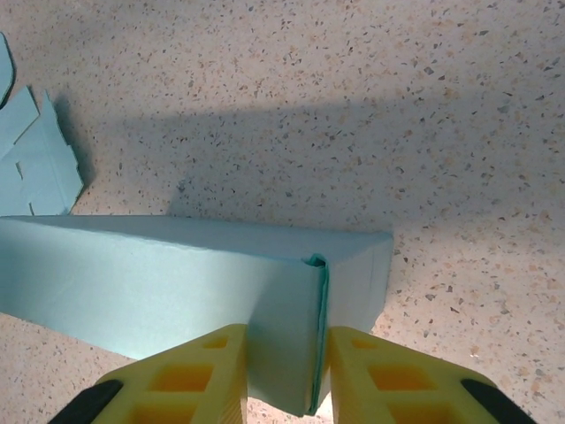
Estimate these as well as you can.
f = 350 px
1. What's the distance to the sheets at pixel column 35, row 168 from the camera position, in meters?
0.312 m
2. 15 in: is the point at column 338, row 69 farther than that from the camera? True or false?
false
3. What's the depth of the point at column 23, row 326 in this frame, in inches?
12.3 in
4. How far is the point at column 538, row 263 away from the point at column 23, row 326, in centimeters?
39.2 cm
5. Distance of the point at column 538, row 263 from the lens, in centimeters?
15.1 cm
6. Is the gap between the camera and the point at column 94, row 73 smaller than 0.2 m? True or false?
false
